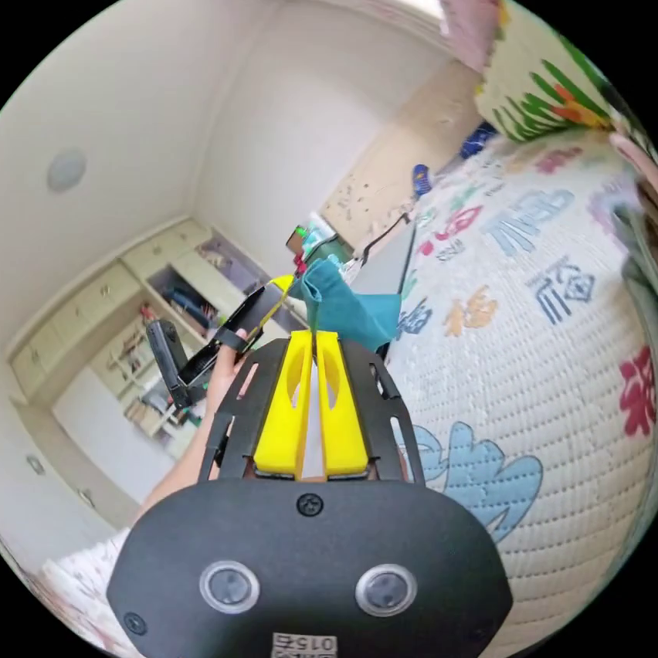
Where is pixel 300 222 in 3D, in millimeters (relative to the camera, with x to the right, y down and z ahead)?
(-400, -1573, 2986)

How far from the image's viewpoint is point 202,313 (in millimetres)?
3188

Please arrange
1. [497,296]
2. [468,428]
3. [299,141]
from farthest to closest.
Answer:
[299,141] → [497,296] → [468,428]

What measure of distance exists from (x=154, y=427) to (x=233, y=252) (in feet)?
10.691

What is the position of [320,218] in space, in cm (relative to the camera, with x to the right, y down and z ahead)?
(-9.9, -151.3, 280.5)

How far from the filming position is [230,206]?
3163mm

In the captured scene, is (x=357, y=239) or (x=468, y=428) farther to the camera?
(x=357, y=239)

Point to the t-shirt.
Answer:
(347, 304)

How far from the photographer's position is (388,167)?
6.785 feet

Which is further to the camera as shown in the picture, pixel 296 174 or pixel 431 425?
pixel 296 174

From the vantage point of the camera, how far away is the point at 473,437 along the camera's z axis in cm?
14.4

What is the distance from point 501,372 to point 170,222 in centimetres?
471.7

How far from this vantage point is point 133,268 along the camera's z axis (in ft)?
8.354

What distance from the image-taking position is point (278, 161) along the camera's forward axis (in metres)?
2.458

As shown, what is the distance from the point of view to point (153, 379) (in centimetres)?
280.4

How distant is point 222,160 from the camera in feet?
8.492

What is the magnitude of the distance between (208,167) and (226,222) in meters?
1.059

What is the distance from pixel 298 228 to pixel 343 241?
2.173 ft
